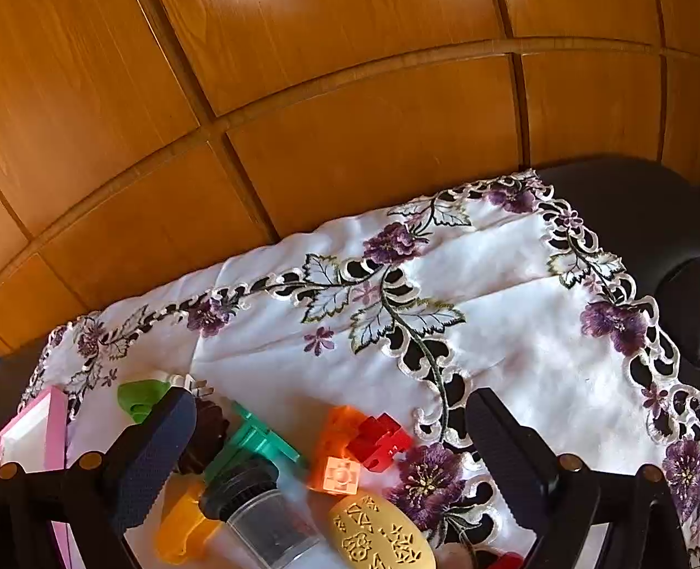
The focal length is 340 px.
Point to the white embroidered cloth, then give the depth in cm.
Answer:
[475,314], 25.5 cm

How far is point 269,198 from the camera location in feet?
1.378

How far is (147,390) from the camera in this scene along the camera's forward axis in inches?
9.06

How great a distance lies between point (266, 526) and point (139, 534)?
0.144 metres

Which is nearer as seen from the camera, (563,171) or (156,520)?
(156,520)

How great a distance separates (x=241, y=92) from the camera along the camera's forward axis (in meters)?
0.326

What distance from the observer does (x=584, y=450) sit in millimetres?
155

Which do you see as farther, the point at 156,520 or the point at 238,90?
the point at 238,90

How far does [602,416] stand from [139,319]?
0.493 meters

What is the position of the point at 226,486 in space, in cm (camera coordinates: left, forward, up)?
(6.9, 15.8, -11.4)

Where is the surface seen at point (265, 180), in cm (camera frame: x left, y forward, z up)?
(10.5, 40.3, 13.1)

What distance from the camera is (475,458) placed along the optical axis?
179mm

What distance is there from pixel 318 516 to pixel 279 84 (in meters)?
0.405

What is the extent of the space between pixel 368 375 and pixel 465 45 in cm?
38.2

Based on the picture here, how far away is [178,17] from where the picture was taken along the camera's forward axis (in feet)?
0.815

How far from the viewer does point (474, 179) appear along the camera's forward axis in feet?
1.435

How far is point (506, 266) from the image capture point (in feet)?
0.912

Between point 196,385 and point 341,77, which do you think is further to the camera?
point 341,77
